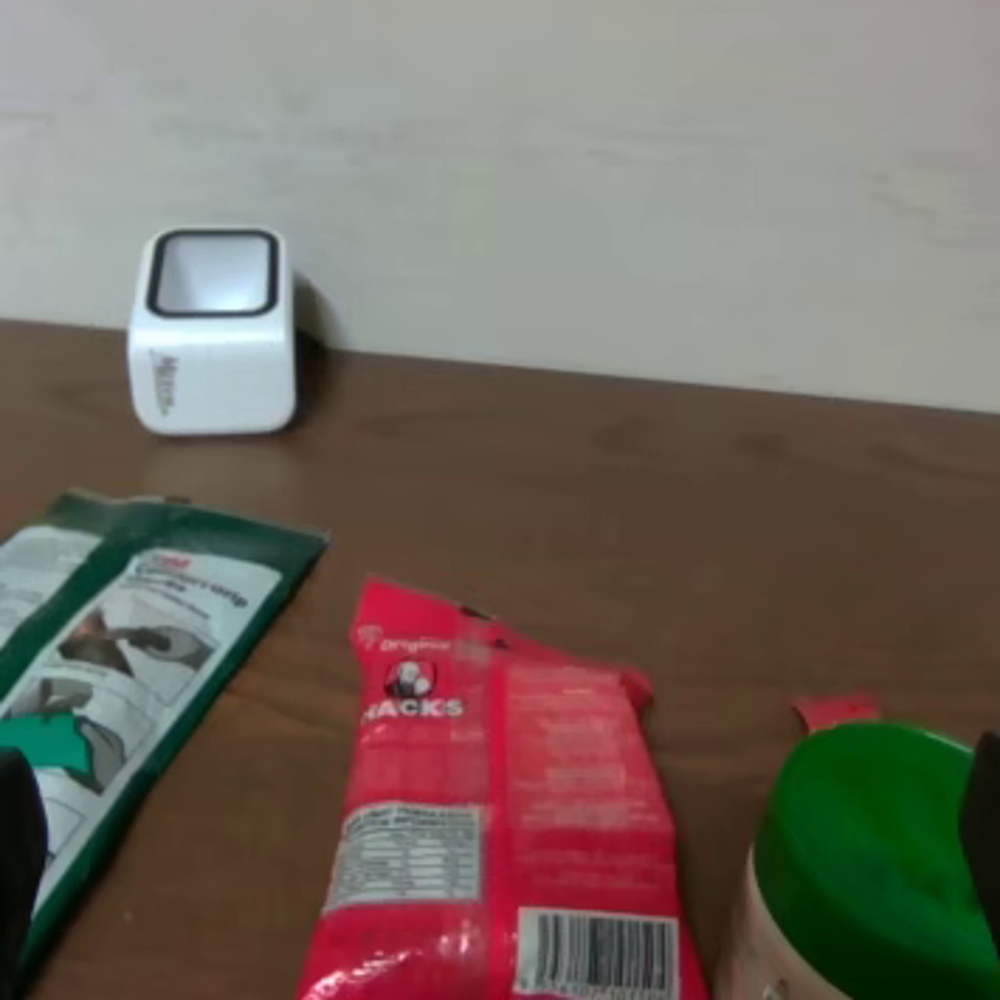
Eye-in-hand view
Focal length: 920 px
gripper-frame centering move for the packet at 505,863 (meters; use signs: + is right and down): (0.004, 0.121)
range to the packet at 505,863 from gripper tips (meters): 0.163
